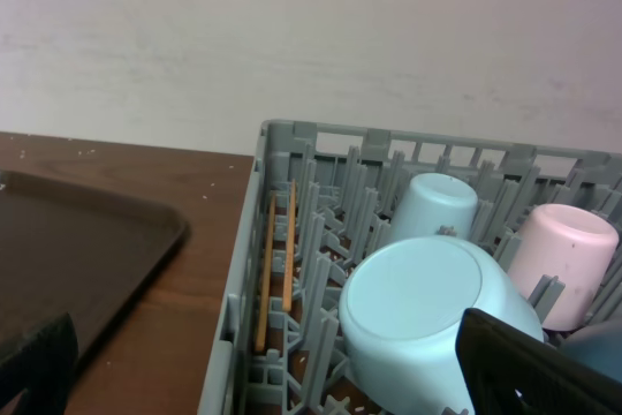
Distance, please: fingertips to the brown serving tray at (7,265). 35.3 centimeters.
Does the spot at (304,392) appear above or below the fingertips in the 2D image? Below.
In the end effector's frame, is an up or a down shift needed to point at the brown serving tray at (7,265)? Down.
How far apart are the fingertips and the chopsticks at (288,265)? 26.1 centimeters.
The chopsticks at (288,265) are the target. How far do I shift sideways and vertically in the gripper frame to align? 1.9 centimeters to the right; 12.7 centimeters down.
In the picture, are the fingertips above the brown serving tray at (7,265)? No.
